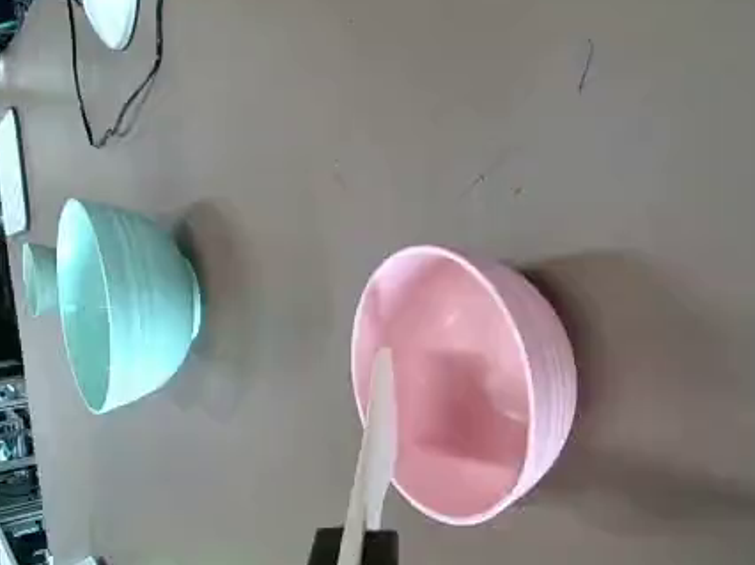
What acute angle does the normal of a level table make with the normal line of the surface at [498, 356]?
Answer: Approx. 3°.
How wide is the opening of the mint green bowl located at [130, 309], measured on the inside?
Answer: Approx. 19 cm.
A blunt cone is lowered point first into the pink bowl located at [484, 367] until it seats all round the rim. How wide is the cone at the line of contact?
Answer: Approx. 11 cm.
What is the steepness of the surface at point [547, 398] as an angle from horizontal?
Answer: Approx. 75°.
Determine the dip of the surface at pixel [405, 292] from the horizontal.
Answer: Approx. 67°.
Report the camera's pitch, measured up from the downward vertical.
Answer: Approx. 55°.
